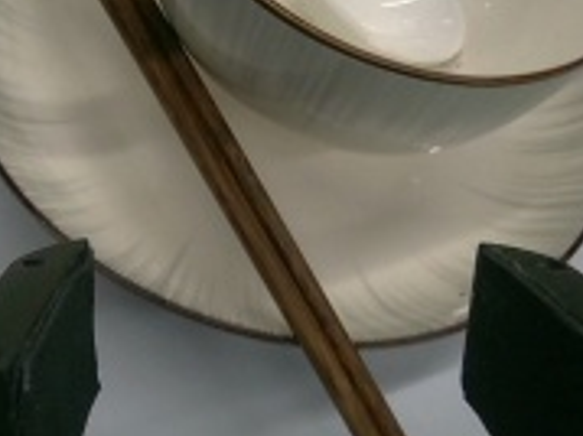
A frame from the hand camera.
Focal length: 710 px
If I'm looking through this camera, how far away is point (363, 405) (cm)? Maybe 14.8 centimeters.
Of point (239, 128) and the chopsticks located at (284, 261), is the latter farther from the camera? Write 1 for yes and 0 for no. 0
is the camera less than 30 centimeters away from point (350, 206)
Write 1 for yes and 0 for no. 1
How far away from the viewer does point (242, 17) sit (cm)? I'd say 13.7 centimeters.
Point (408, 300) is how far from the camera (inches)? Around 7.2 inches.
